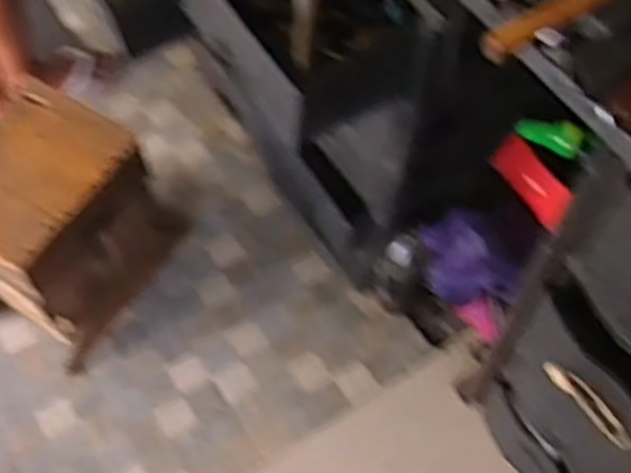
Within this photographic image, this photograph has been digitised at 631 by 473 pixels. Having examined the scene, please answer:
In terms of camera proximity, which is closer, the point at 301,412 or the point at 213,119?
the point at 301,412

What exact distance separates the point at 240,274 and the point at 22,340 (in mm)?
461

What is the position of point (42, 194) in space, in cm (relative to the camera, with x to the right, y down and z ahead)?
(-44.8, -6.9, 126.0)

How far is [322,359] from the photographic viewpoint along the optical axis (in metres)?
1.51

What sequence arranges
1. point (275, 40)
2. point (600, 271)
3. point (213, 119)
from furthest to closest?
point (213, 119) > point (275, 40) > point (600, 271)

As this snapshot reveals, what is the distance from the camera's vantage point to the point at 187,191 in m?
1.72

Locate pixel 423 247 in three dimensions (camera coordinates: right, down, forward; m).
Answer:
(0.188, 0.020, 1.379)

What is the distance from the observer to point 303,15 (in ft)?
3.48

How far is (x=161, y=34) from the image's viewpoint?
4.197ft

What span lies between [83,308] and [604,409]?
933mm

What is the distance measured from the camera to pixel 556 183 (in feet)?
4.38

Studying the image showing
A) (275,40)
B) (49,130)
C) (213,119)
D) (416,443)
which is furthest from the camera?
(213,119)

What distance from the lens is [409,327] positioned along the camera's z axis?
5.032 ft

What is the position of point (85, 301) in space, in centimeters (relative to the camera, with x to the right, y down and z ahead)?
(-43.4, 12.3, 144.2)

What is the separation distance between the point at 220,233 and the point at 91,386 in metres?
0.42

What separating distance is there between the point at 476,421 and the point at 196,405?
0.53 meters

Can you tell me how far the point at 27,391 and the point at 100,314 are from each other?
0.21 meters

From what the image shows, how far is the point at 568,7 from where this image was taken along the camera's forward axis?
2.498 ft

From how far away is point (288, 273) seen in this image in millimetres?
1627

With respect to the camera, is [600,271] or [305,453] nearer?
[600,271]

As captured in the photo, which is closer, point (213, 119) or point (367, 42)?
point (367, 42)

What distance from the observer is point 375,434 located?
4.758ft

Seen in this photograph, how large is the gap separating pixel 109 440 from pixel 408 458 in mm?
561
